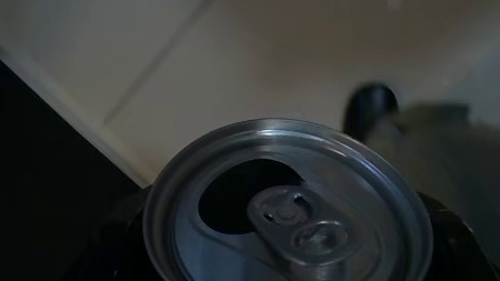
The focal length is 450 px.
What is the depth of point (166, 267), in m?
0.07
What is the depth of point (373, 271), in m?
0.07
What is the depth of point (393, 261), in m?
0.07
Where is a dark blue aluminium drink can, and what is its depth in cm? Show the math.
Pixel: (288, 240)
Endpoints: (157, 271), (427, 271)
Size in pixels = 427 − 157 = 270 px
Actual size ≈ 4.3 cm
Depth = focal length × actual size / size in pixels = 450 × 4.3 / 270 = 7.2 cm
